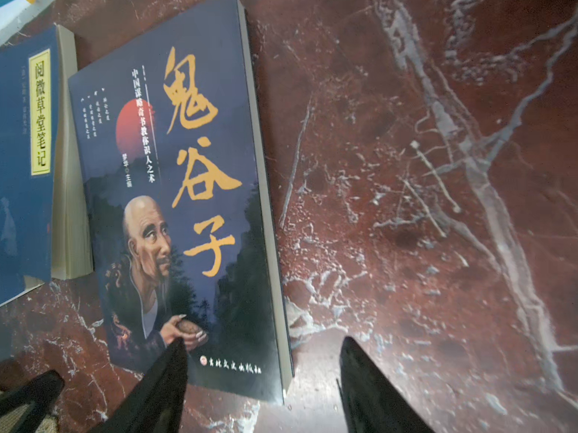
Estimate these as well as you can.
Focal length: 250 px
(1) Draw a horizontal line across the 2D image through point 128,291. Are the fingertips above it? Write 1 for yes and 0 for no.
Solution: 0
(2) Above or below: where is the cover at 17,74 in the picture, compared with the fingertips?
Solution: above
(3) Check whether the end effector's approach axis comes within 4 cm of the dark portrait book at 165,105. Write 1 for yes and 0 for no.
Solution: 0
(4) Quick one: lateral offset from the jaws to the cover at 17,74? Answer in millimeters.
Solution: left 215 mm
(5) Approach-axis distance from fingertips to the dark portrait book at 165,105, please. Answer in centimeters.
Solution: 10.4 cm
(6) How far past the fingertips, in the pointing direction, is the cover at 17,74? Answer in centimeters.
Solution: 17.9 cm
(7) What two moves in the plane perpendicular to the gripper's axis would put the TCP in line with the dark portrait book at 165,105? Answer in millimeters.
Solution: left 62 mm, then up 71 mm
